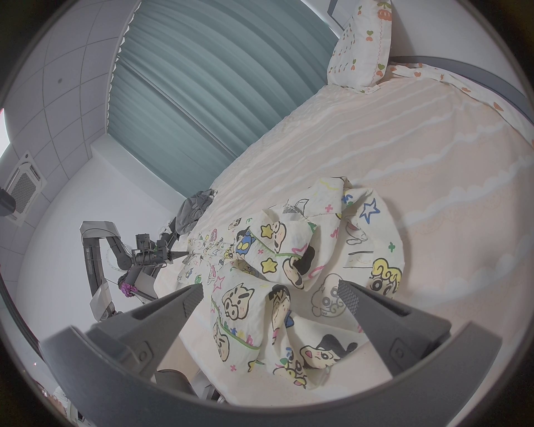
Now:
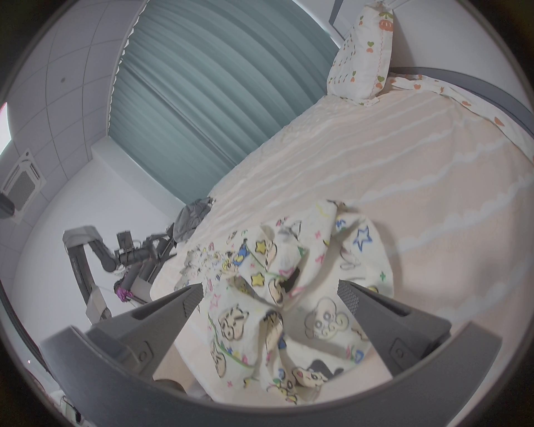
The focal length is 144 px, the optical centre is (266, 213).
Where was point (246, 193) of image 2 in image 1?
[248, 182]
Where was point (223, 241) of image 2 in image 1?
[226, 227]
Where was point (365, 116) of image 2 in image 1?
[366, 102]
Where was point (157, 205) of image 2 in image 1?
[159, 200]
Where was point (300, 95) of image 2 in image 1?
[300, 85]
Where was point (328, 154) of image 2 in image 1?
[330, 138]
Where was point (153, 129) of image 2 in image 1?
[152, 124]
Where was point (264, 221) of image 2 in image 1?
[267, 206]
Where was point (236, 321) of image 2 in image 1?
[241, 299]
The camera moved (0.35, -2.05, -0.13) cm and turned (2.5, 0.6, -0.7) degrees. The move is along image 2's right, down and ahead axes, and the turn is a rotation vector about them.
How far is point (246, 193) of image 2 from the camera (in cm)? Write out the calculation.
Same point in image 1: (248, 182)
Lens distortion: small
With the camera's turn undone = (248, 182) rotated by (-2.5, -0.6, 0.7) degrees = (247, 188)
Disparity in y = 188 - 193 = -5 px, too small to triangulate
Depth ≈ 55.6 cm
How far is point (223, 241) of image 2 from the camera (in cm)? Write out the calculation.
Same point in image 1: (226, 227)
Lens distortion: small
With the camera's turn undone = (226, 227) rotated by (-2.5, -0.6, 0.7) degrees = (224, 233)
Disparity in y = 233 - 241 = -8 px, too small to triangulate
Depth ≈ 40.0 cm
